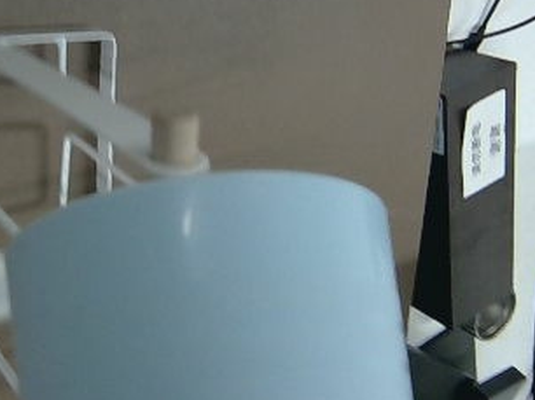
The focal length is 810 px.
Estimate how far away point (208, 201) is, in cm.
11.8
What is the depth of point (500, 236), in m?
0.693
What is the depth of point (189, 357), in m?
0.114
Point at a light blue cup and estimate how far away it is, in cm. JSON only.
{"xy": [214, 372], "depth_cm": 11.3}
